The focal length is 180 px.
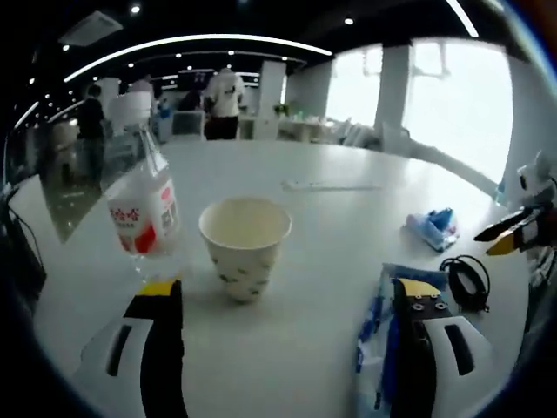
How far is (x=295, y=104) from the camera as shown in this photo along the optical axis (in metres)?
5.452

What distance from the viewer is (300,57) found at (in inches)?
164.10

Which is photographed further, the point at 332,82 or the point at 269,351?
the point at 332,82

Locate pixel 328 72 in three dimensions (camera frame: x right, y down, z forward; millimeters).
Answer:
(1085, -3329, 3761)

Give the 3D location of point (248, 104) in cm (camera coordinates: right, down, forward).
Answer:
(-114.2, -300.8, 499.8)

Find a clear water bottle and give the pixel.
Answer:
(138, 187)

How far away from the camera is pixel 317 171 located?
0.526 m

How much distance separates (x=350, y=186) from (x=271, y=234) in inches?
13.61

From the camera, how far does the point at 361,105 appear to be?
9.839 feet

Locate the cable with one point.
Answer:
(466, 279)

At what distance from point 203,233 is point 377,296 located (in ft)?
0.573

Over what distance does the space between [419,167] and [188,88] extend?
3096mm

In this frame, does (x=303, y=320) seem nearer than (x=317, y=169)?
Yes

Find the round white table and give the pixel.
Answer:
[347,158]

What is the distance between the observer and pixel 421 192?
1.710 ft

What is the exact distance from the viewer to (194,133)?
6.229 ft

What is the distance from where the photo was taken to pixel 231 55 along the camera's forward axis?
384.3cm

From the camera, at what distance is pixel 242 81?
2.065m

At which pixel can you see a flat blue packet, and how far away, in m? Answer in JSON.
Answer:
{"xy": [377, 325], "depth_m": 0.131}

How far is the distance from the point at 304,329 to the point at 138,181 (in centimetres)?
17.3

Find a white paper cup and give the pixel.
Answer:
[244,244]

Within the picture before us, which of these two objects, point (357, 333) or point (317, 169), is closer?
point (357, 333)
